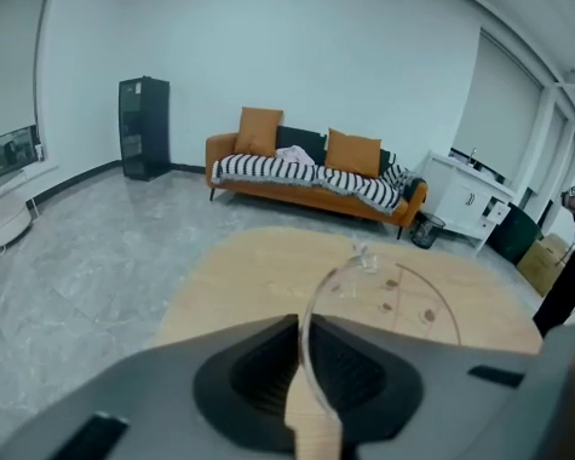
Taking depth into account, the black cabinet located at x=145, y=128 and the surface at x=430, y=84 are 2.8 m apart.
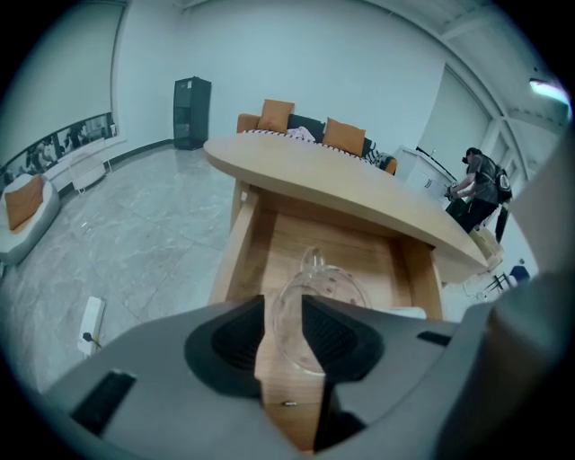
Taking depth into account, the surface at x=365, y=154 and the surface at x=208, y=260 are 2.0 m apart.
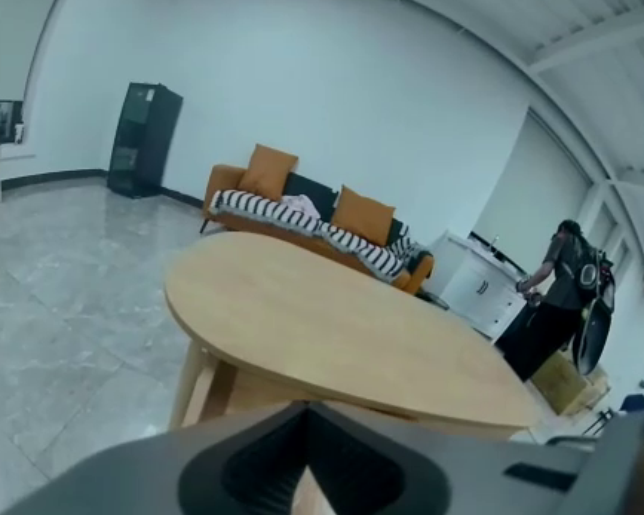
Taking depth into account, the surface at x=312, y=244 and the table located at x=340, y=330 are 1.2 m apart.
